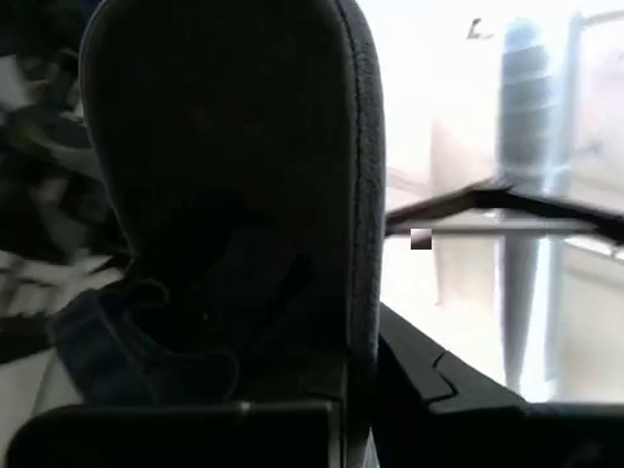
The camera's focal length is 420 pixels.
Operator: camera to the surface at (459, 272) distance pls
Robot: About 303 cm
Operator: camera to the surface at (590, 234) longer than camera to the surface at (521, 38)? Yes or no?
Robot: No
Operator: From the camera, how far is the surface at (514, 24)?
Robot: About 158 cm
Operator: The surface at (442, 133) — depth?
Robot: About 282 cm
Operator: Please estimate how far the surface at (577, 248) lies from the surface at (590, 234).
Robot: About 178 cm
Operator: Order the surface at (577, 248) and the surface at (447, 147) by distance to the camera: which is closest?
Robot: The surface at (577, 248)
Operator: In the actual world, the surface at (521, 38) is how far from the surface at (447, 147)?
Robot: About 124 cm
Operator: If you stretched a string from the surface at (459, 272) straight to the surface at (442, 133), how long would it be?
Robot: About 99 cm
